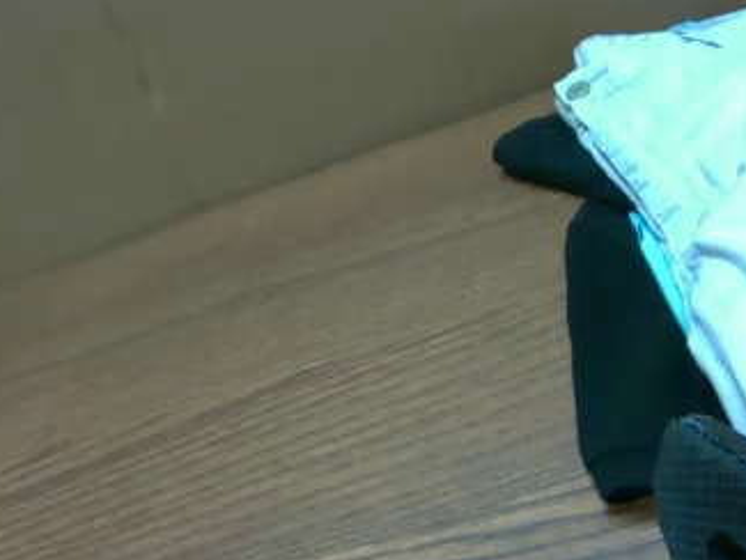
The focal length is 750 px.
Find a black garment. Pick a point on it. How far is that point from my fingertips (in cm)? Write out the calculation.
Where the fingertips would meet: pixel (306, 456), depth: about 9.5 cm
Black garment: pixel (540, 154), depth: about 49.0 cm
Ahead = object depth - fingertip depth = 49.0 - 9.5 = 39.5 cm
Right of the fingertips: about 15.3 cm
Down from the fingertips: about -5.3 cm
Distance = sqrt(ahead^2 + right^2 + down^2) = sqrt(39.5^2 + 15.3^2 + (-5.3)^2) = 42.7 cm
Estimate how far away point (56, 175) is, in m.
0.64
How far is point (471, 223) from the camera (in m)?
0.48
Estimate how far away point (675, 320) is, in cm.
33.3
